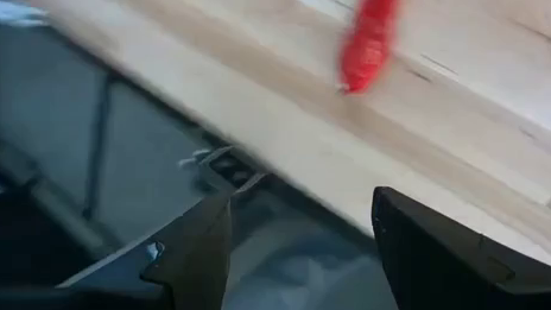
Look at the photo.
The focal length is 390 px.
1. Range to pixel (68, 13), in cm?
Pixel (68, 13) sits about 41.6 cm away.
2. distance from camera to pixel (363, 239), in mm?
Pixel (363, 239) sits about 330 mm away.
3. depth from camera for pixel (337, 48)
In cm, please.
Close to 27.8 cm.
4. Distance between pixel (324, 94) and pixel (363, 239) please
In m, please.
It comes to 0.129 m.
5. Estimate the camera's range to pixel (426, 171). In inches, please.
11.0 in from the camera.
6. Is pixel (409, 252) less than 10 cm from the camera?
yes
